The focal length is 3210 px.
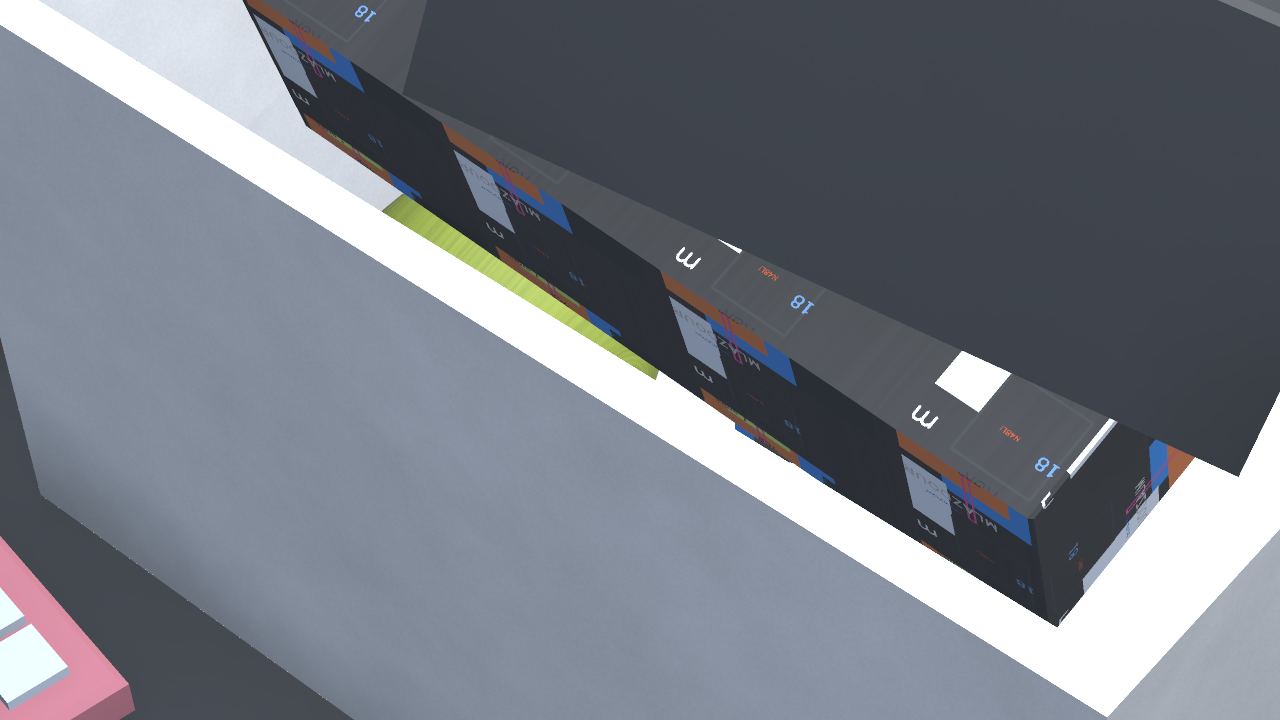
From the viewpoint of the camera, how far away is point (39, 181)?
68.1 centimetres

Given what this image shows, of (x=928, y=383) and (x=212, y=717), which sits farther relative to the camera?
(x=212, y=717)

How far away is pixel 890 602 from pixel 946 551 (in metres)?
0.112

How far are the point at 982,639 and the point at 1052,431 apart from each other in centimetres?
8.5

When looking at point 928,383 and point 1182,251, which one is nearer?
point 1182,251

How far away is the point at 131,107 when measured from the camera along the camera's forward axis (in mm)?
632

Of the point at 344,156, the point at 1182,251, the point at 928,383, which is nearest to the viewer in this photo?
the point at 1182,251

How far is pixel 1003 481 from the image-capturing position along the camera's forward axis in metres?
0.611

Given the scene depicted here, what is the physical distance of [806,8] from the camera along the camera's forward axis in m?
0.588

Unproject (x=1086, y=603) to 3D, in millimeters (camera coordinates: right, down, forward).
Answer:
(105, 57, 753)

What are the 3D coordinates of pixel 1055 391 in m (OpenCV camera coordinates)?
(0.079, 0.006, 0.608)

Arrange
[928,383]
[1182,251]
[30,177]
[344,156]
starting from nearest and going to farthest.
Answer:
[1182,251] → [928,383] → [30,177] → [344,156]

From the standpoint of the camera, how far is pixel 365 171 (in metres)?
0.813

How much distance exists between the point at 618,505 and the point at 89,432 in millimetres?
194

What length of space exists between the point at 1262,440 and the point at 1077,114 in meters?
0.228

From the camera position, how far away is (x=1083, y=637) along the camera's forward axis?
2.448ft

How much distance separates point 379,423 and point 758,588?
0.100 m

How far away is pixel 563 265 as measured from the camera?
69.0cm

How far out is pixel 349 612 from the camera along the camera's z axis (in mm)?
706

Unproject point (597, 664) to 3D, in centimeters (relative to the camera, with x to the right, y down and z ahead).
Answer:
(-0.8, 6.1, 64.0)

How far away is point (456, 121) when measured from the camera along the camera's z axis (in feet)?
2.192

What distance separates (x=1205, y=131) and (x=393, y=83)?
18.5 cm

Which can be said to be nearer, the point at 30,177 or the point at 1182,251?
the point at 1182,251
